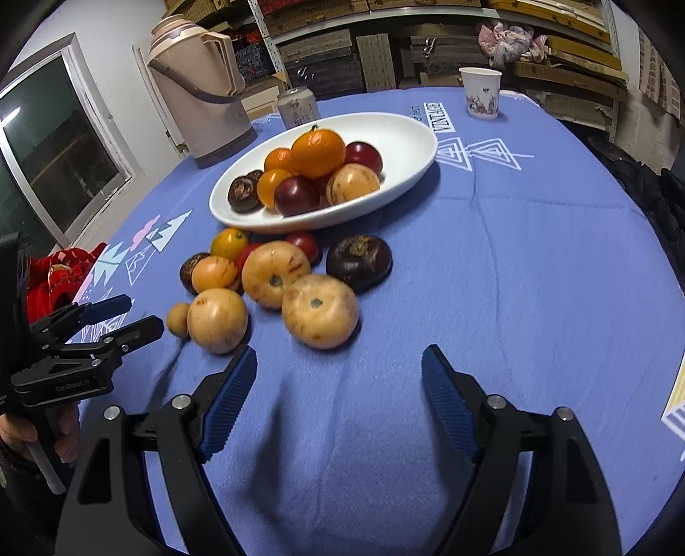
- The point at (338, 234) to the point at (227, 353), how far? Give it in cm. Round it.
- ~13 cm.
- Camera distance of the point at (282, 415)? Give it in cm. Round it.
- ~13 cm.
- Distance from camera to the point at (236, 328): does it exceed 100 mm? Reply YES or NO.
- YES.
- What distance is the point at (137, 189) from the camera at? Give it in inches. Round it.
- ~43 in.
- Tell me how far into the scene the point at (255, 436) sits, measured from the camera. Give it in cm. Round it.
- ~13 cm.
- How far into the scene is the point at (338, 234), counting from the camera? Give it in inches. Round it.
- ~9 in.
